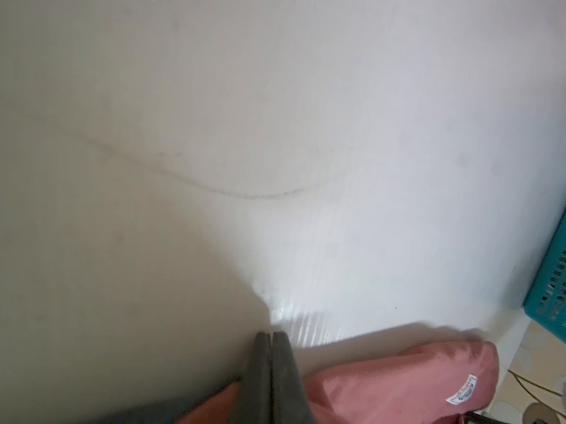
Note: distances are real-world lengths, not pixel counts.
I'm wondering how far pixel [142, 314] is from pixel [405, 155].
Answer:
120 mm
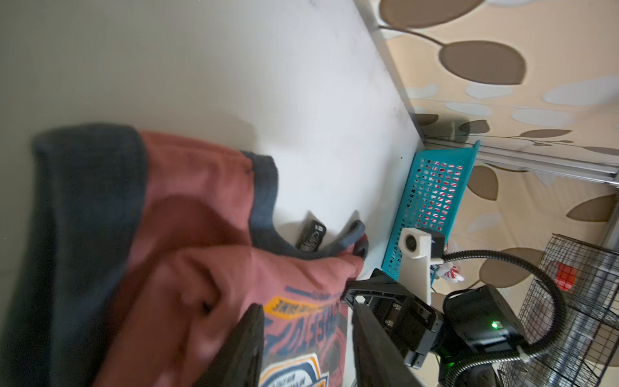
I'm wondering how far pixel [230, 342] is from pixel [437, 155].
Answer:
483 mm
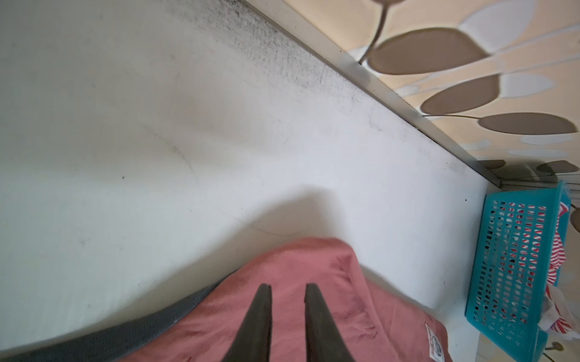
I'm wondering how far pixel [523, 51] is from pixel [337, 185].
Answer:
193 mm
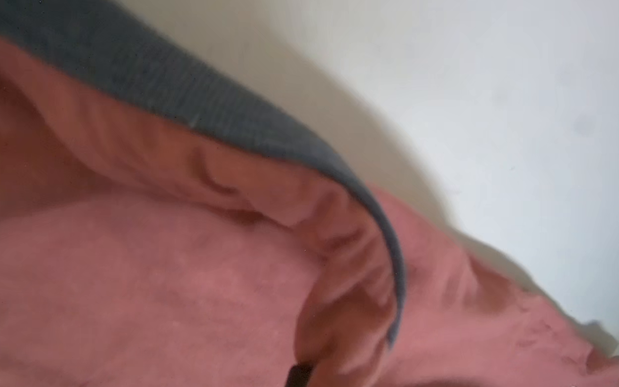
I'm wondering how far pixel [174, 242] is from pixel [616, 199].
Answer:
287 mm
